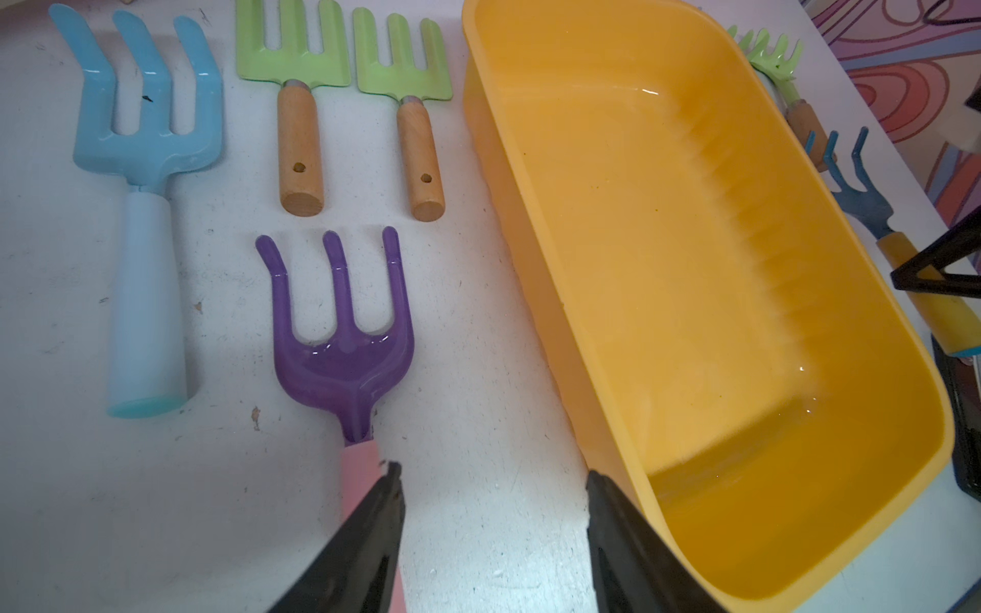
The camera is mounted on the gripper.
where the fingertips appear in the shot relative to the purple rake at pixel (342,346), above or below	below
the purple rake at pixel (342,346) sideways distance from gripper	80 millimeters to the left
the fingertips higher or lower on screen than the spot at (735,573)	higher
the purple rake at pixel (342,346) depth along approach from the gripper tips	93 millimeters
